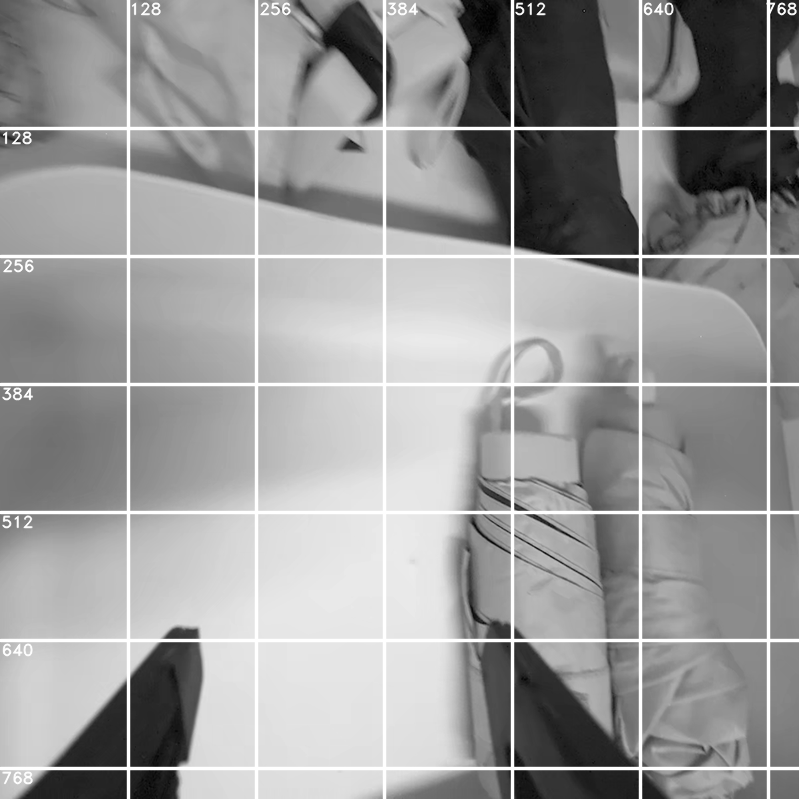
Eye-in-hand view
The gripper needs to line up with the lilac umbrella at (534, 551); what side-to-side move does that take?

9.0 cm right

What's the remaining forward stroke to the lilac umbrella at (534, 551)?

9.4 cm

